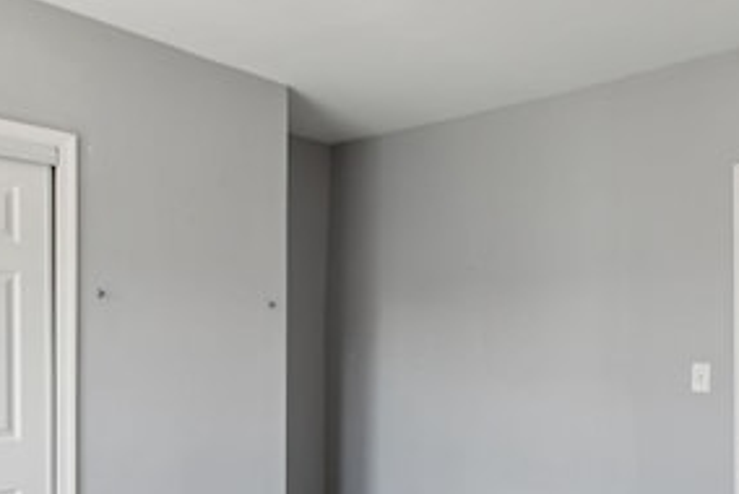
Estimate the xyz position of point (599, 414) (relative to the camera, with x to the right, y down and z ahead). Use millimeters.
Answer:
(1071, 777, 3281)

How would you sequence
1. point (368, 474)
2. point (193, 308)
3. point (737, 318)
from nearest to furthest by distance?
point (737, 318)
point (193, 308)
point (368, 474)

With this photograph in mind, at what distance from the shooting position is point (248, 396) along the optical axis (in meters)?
3.50

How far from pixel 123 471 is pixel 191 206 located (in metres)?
1.14

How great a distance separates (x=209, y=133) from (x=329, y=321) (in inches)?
64.9

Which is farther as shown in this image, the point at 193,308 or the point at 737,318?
the point at 193,308

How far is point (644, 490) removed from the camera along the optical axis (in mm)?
3068

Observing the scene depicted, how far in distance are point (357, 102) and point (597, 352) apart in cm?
175

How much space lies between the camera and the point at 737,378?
279 cm

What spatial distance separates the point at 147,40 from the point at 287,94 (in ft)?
2.33

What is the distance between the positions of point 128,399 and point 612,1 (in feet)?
7.88

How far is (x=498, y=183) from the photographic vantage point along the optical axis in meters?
3.89

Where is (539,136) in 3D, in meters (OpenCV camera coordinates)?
(0.86, -0.54, 3.71)

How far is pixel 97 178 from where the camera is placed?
10.4 ft

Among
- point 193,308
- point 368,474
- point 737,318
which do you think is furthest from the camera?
point 368,474

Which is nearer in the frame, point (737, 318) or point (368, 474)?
point (737, 318)

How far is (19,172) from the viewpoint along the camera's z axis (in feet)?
9.83

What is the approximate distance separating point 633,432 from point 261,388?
1728 mm

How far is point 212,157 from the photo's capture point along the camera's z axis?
11.5 feet

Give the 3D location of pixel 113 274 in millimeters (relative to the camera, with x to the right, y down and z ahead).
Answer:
(-986, 129, 3160)

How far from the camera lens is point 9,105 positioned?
2997mm

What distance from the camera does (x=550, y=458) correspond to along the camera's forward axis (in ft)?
11.4

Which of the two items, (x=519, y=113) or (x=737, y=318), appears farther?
(x=519, y=113)
